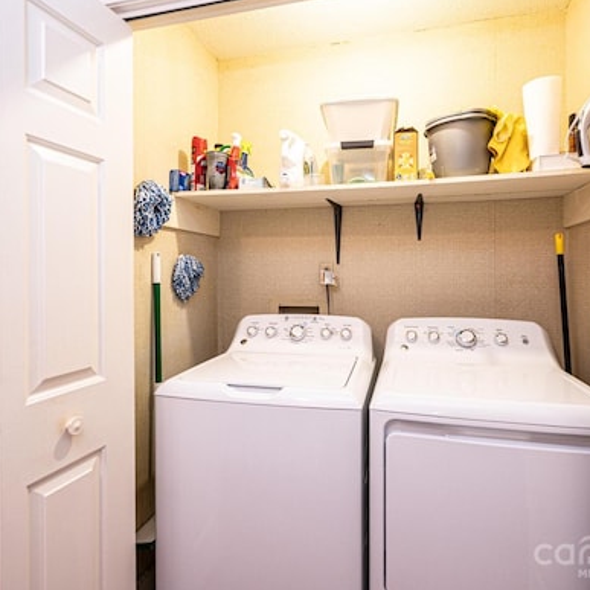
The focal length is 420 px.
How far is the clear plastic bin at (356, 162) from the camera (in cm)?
181.5
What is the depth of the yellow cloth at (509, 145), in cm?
164.3
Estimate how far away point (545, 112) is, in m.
1.571
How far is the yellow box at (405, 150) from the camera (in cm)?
179.6
